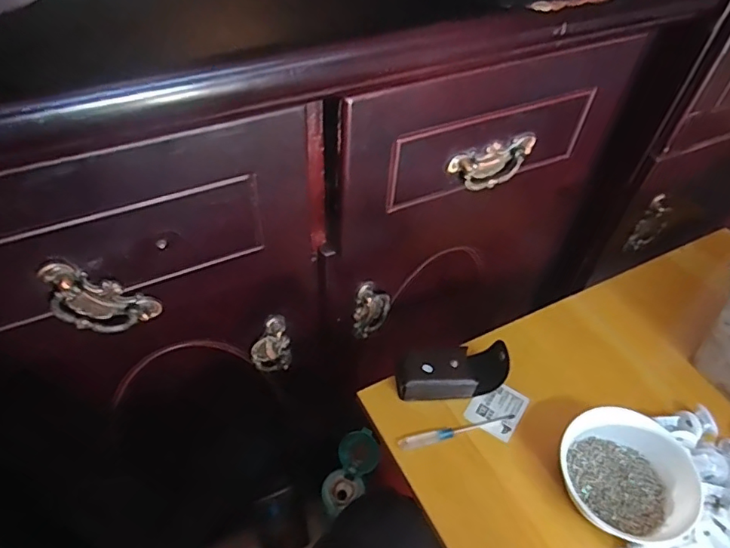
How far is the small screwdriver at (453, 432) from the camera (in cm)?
51.4
